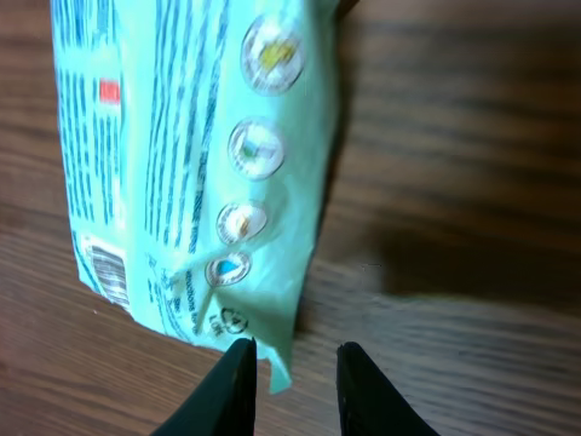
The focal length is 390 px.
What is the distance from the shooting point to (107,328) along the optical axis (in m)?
0.171

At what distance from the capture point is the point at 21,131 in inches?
5.81

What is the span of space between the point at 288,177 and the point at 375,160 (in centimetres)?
2.2

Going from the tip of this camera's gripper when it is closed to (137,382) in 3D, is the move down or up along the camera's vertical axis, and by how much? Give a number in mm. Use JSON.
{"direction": "down", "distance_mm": 38}

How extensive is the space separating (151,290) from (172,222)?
0.085ft

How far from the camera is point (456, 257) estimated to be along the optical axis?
0.314 ft

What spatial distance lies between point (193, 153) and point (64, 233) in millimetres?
95

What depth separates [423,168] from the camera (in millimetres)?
91

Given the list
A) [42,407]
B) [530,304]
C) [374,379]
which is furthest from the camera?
[42,407]

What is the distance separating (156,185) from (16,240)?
0.115m

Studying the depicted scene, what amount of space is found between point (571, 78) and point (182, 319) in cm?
11.1

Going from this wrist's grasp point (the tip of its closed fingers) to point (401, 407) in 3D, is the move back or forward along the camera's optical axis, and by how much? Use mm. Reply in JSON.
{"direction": "back", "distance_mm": 33}

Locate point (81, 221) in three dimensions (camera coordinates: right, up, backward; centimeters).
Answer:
(-6.5, -0.1, -12.4)

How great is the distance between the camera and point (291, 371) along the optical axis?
0.132 m

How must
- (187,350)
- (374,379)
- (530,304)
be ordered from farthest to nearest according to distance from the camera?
(187,350), (530,304), (374,379)

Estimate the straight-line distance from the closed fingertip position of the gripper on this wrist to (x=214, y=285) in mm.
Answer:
31

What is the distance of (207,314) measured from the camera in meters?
0.113

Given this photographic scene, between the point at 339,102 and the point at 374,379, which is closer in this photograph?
the point at 374,379

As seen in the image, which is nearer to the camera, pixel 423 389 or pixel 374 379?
pixel 374 379

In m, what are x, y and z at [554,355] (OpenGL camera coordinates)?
(0.065, -0.034, -0.094)

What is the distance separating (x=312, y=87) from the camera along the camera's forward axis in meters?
0.085

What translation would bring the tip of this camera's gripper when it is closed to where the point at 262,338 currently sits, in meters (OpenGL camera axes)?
(-0.011, -0.001, -0.021)

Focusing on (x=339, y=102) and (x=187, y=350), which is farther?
(x=187, y=350)

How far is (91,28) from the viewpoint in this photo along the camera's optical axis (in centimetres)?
9.9

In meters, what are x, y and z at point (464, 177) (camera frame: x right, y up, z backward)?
(0.040, 0.009, -0.088)

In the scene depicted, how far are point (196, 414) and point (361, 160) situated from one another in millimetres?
66

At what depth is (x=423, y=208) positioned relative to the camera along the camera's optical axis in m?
0.095
